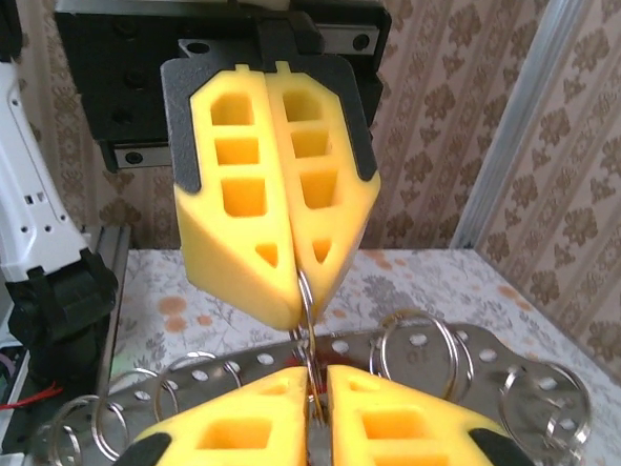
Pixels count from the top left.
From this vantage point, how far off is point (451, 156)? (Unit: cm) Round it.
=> 85 cm
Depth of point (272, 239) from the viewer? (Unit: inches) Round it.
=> 4 in
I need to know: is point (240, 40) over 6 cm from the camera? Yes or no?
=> yes
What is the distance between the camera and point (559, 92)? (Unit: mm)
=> 757 mm
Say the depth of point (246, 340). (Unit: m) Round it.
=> 0.56 m
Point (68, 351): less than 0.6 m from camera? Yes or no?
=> yes
